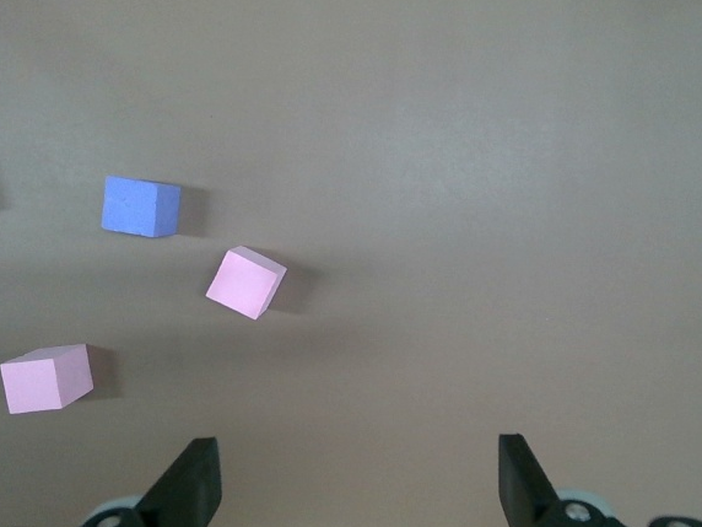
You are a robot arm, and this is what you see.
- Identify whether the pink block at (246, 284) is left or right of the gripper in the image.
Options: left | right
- left
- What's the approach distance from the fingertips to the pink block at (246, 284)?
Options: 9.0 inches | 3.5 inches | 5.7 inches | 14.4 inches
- 14.4 inches
